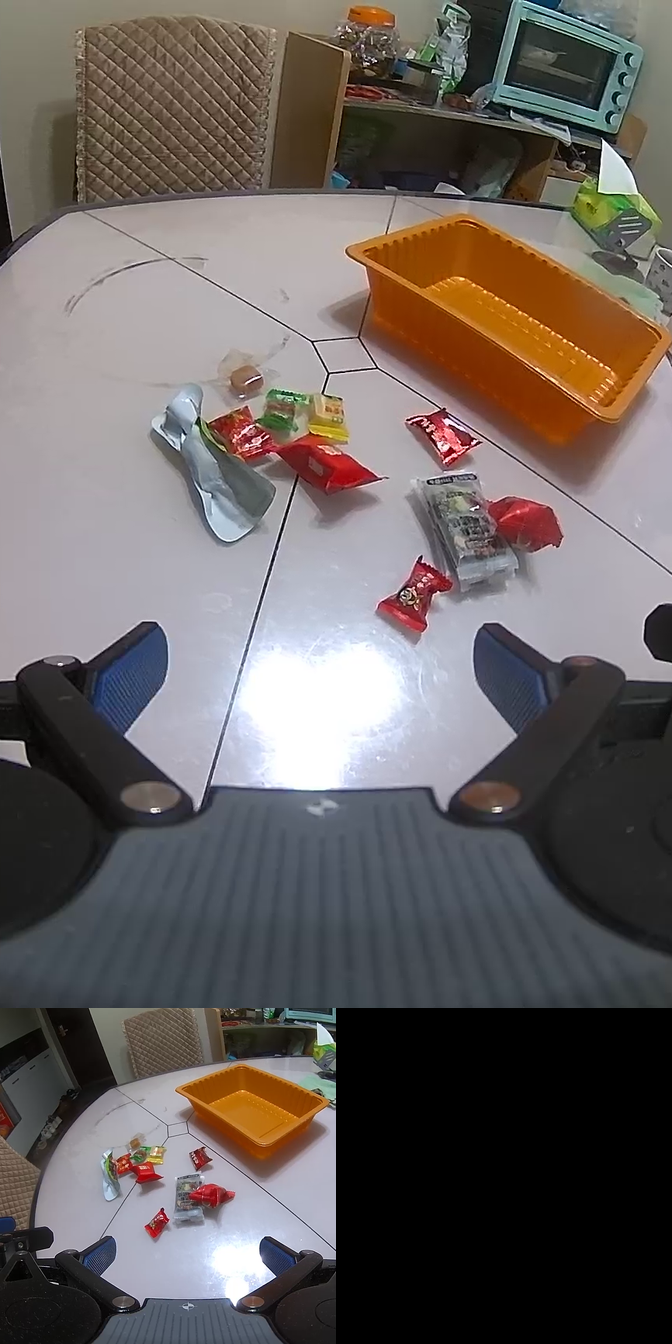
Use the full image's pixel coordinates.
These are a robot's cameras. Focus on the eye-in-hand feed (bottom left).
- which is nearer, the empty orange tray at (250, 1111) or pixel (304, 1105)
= pixel (304, 1105)
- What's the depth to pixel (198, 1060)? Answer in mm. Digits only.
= 1207
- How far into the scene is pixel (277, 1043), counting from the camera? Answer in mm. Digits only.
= 1240
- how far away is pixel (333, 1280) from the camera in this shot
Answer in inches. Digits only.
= 2.1
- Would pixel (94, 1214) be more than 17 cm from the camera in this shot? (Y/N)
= Y
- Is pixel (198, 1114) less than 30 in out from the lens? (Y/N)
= Y
